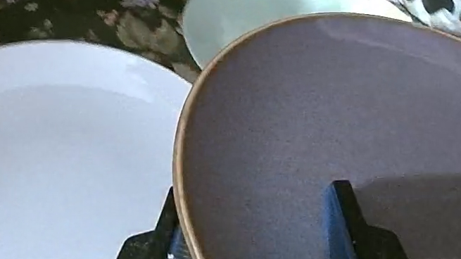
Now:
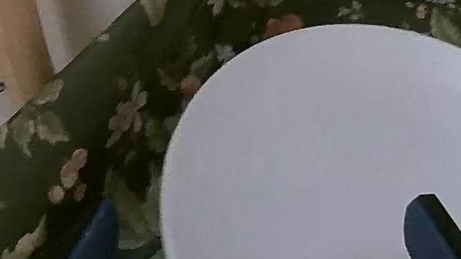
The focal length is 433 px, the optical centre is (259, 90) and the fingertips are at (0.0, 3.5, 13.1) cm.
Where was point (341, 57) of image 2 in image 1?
[0, 77]
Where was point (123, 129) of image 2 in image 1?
out of view
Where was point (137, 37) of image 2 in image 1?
out of view
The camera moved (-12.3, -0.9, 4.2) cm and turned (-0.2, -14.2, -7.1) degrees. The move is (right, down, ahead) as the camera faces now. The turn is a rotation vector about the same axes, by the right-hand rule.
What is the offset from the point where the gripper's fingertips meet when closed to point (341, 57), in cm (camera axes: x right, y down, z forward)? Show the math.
Match in image 1: (0, 77)
Lens distortion: too large to triangulate
Depth ~ 19.0 cm
Right of the camera = (x - centre x) * depth / focal length = (341 - 259) * 19.0 / 433 = 3.6 cm
Down from the camera = (y - centre y) * depth / focal length = (57 - 90) * 19.0 / 433 = -1.4 cm
From the fingertips = (right, down, depth) - fingertips = (3.6, -1.4, 19.0) - (0.0, 3.5, 13.1) = (3.6, -4.9, 5.9) cm
If I closed now, would that point be between the fingertips? no
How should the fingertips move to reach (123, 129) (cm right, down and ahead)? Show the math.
Match in image 1: out of view, so can't triangulate
Depth ~ 14.7 cm
Right of the camera ~ -4.8 cm
Down from the camera ~ 1.4 cm
From the fingertips = (right, down, depth) - fingertips = (-4.8, 1.4, 14.7) - (0.0, 3.5, 13.1) = (-4.8, -2.1, 1.6) cm
If I closed now, would that point be between the fingertips? no
